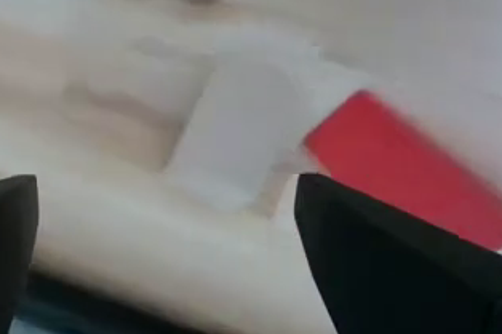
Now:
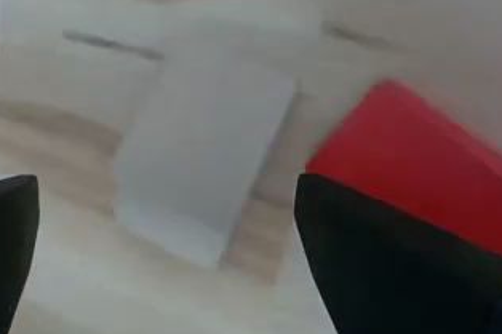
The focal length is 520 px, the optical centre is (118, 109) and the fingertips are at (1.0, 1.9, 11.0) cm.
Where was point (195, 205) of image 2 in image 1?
[228, 172]
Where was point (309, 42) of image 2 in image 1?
[312, 61]
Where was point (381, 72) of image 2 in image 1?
[359, 85]
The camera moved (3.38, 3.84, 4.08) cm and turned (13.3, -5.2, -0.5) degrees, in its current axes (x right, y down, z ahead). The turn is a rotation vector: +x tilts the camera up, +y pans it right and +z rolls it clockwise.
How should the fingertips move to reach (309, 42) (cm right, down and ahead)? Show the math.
Match in image 1: (312, 61)
Lens distortion: small
With the camera's turn undone = (312, 61) rotated by (-13.3, 5.2, 0.5) degrees = (369, 185)
Disparity in y = 185 - 42 = 143 px
Pixels from centre = 185 - 109 = 76 px
Depth = (focal length · move down - pixels from centre · move ahead) / disparity = (520 · 3.84 - 76 · 4.08) / 143 = (1996.8 - 310.08) / 143 = 1686.72 / 143 = 11.8 cm
Right of the camera = (x - centre x) · depth / focal length = (309 - 118) · 11.8 / 520 = 4.3 cm
Down from the camera = (y - centre y) · depth / focal length = (42 - 109) · 11.8 / 520 = -1.5 cm
Offset = (right, down, depth) - fingertips = (4.3, -1.5, 11.8) - (1.0, 1.9, 11.0) = (3.3, -3.4, 0.8) cm
Is that point where the fingertips would close? no
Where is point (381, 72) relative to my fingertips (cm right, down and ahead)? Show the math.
Match in image 1: (359, 85)
Lens distortion: small
With the camera's turn undone = (359, 85) rotated by (-13.3, 5.2, 0.5) degrees = (424, 211)
Disparity in y = 211 - 72 = 139 px
Pixels from centre = 211 - 109 = 102 px
Depth = (focal length · move down - pixels from centre · move ahead) / disparity = (520 · 3.84 - 102 · 4.08) / 139 = (1996.8 - 416.16) / 139 = 1580.64 / 139 = 11.4 cm
Right of the camera = (x - centre x) · depth / focal length = (381 - 118) · 11.4 / 520 = 5.8 cm
Down from the camera = (y - centre y) · depth / focal length = (72 - 109) · 11.4 / 520 = -0.8 cm
Offset = (right, down, depth) - fingertips = (5.8, -0.8, 11.4) - (1.0, 1.9, 11.0) = (4.8, -2.7, 0.4) cm
Is that point where the fingertips would close? no
